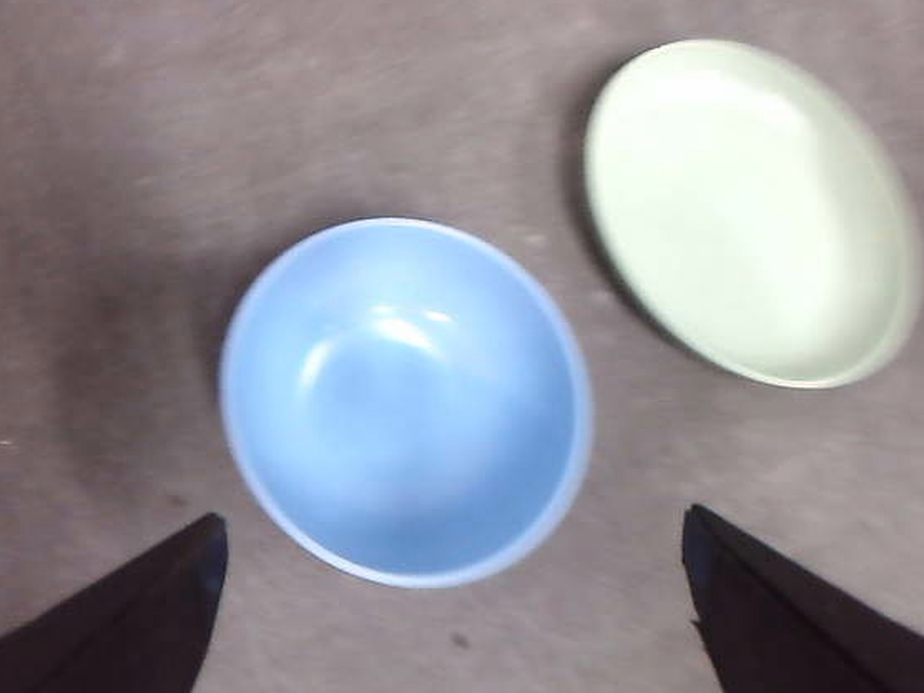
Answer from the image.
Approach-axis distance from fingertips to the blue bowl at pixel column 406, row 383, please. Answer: approximately 7.6in
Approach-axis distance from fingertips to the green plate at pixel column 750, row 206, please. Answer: approximately 12.6in
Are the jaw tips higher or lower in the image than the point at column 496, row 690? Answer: higher
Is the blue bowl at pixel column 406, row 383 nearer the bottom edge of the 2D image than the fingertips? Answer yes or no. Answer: no
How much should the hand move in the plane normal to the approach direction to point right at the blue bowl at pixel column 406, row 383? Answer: 0.9in to the left, 2.2in down
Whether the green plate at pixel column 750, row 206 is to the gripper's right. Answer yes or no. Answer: yes
